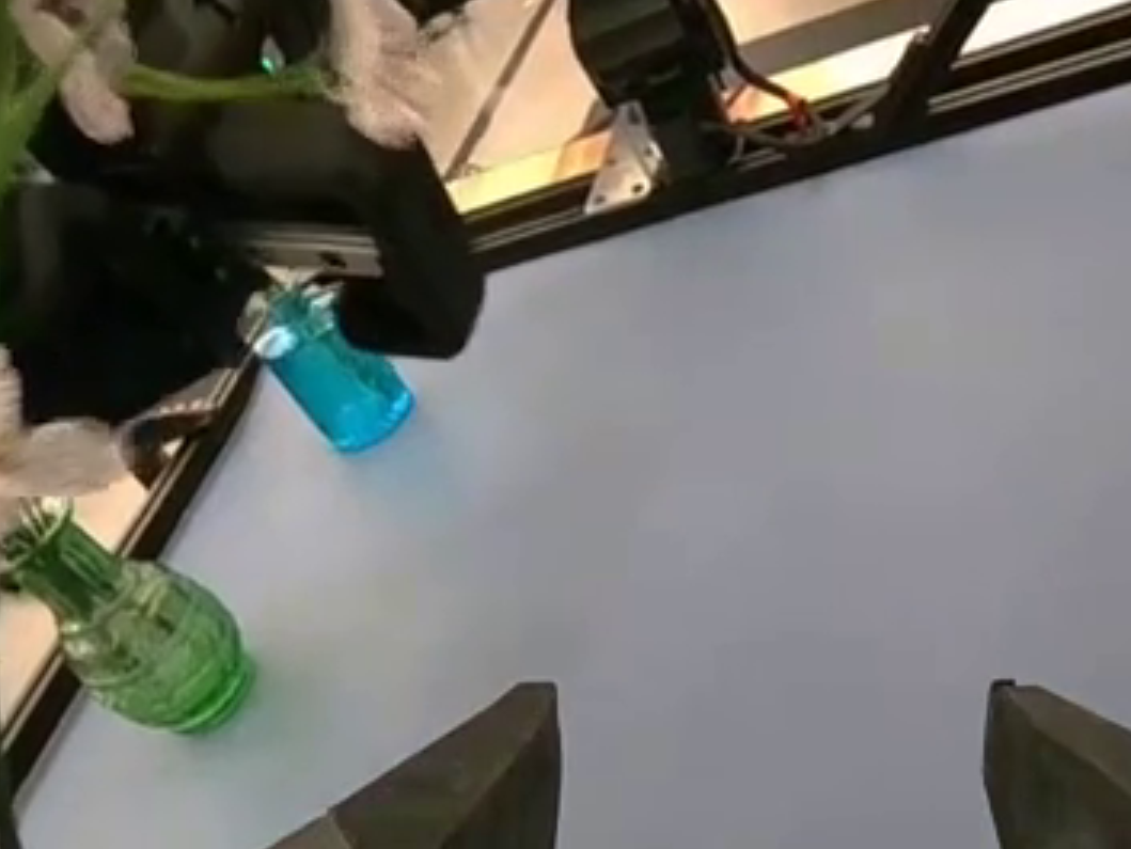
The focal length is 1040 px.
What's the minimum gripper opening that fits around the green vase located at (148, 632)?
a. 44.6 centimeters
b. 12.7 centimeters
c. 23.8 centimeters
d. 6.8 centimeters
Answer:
d
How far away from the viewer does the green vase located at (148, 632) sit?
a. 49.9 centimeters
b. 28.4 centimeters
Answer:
a
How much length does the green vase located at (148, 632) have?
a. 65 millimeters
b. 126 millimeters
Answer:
b
